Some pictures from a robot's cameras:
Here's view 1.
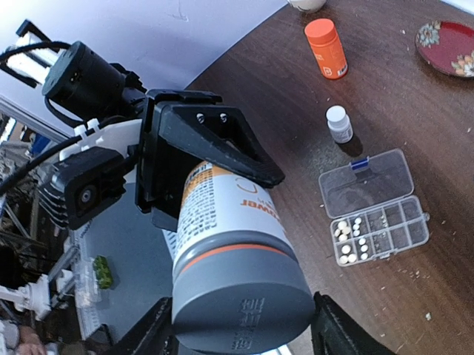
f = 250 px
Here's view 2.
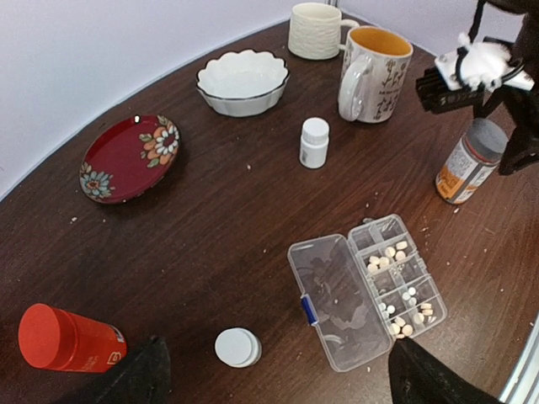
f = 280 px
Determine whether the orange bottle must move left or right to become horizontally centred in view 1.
left
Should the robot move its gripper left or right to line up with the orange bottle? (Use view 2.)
left
